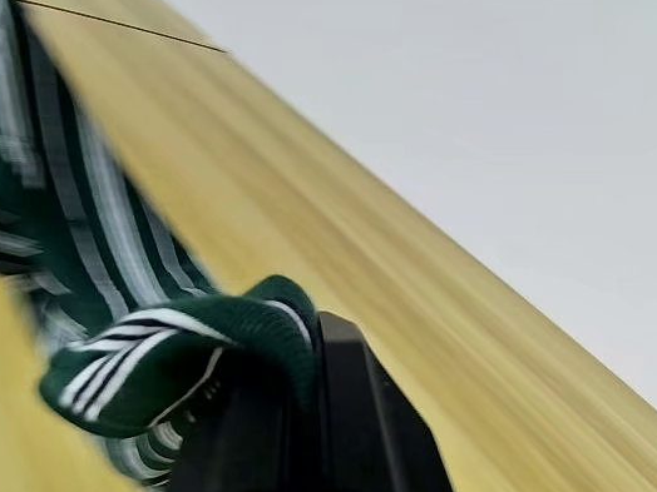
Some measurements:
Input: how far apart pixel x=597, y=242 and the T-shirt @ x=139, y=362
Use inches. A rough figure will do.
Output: It's about 21 in.
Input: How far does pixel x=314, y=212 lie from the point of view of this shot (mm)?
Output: 512 mm, roughly.
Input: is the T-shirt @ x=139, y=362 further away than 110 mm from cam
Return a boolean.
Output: False
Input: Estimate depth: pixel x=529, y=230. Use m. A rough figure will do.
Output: Approximately 0.49 m.
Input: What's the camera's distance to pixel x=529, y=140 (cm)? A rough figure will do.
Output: It's 47 cm away.
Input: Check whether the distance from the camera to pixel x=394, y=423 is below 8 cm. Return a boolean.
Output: True
